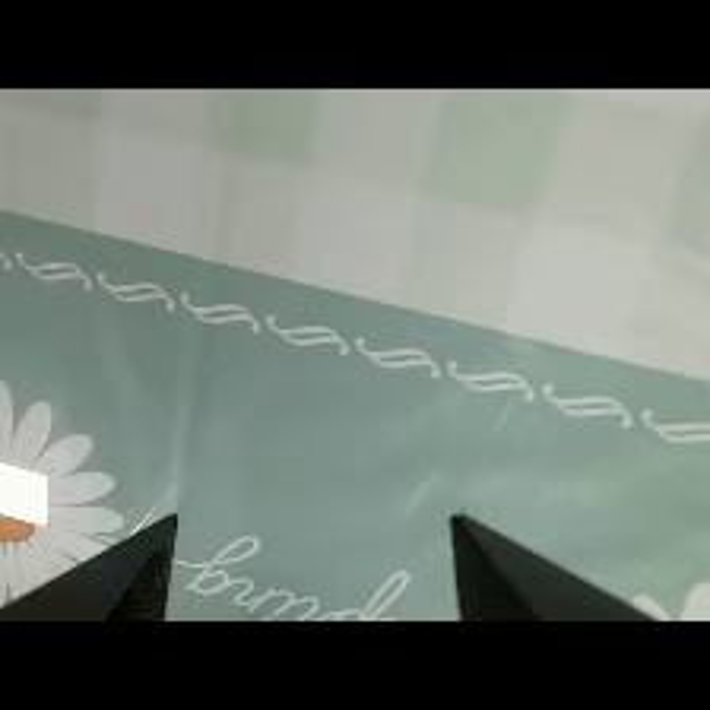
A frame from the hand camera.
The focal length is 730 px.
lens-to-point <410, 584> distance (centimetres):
30.5
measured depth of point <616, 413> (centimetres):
26.4
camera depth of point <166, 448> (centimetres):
30.9
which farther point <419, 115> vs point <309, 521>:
point <309, 521>
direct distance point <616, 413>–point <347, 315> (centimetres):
10.4
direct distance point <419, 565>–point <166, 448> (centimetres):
11.7
